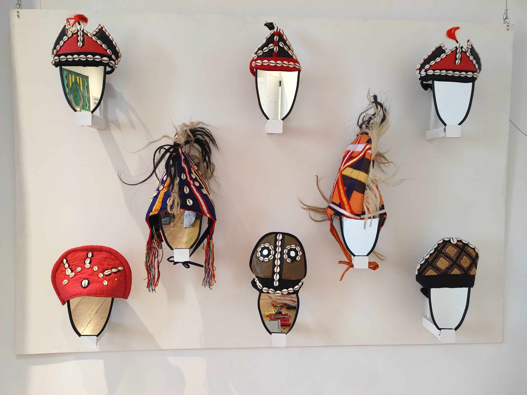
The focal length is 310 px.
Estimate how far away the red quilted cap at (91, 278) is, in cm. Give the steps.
Edge pixels: (50, 275), (131, 275)
Physical span ≈ 26.5 cm
Apparent span = 131 − 50 = 81 px
Distance = focal length × physical span ÷ apparent span = 310 × 26.5 ÷ 81 = 101.4 cm
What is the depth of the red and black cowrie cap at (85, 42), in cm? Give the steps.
Edge pixels: (51, 53), (120, 53)
Physical span ≈ 21.0 cm
Apparent span = 120 − 51 = 69 px
Distance = focal length × physical span ÷ apparent span = 310 × 21.0 ÷ 69 = 94.3 cm
